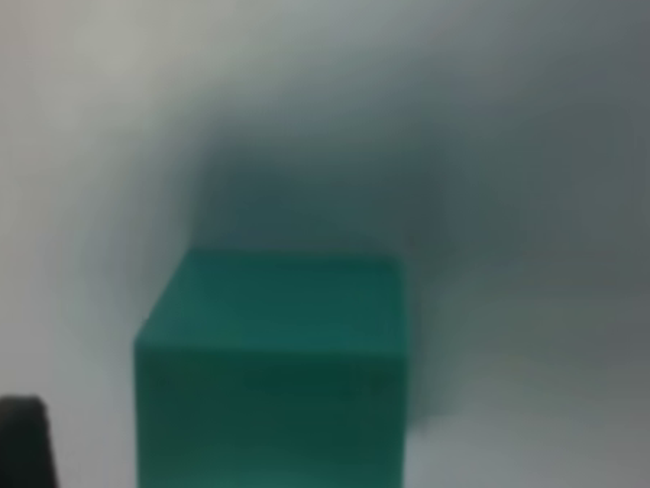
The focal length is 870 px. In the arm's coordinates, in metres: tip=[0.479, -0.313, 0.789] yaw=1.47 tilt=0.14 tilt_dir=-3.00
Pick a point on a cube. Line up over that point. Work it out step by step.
Cube: pixel (272, 403)
Where the gripper would land: (359, 397)
Offset right in the image ≈ -0.013 m
Offset up in the image ≈ -0.001 m
Image right, in the arm's axes = (cos(yaw), sin(yaw)) = (cos(1.47), sin(1.47)) = (0.101, 0.995)
Image up, in the arm's axes = (-sin(yaw), cos(yaw)) = (-0.995, 0.101)
Move = offset right × image right + offset up × image up = -0.013 × (0.101, 0.995) + (-0.001) × (-0.995, 0.101) = (0.000, -0.013) m
New position = tip + move = (0.479, -0.313) + (0.000, -0.013) = (0.479, -0.326) m
Distance to move = √(0.000² + (-0.013)²) = 0.013 m
Lined up to begin with (within 0.02 m)? 0.013 < 0.02, so yes
